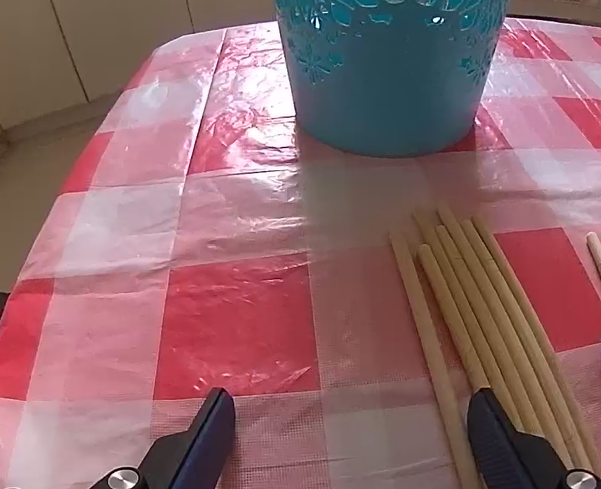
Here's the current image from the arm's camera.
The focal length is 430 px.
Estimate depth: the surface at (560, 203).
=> about 169 mm
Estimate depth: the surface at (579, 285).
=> about 140 mm
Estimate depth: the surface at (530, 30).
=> about 304 mm
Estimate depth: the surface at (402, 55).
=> about 155 mm
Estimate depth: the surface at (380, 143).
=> about 194 mm
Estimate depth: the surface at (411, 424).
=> about 115 mm
